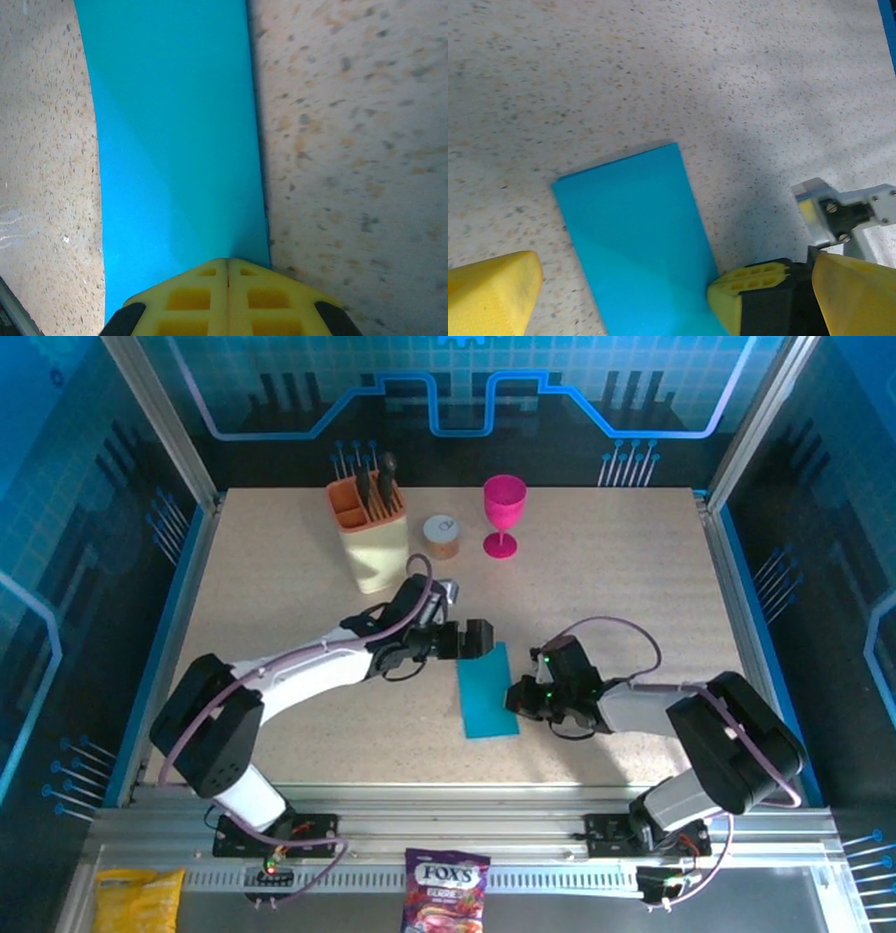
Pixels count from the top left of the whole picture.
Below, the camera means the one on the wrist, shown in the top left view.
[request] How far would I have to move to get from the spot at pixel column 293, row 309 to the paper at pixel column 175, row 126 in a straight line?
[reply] 0.073 m
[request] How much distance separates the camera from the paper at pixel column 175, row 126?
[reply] 0.104 m
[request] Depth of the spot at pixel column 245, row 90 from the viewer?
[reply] 0.082 m
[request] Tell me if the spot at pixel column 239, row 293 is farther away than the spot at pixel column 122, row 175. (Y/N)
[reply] N
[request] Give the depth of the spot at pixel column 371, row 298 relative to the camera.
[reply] 0.066 m
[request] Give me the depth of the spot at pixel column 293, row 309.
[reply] 0.061 m
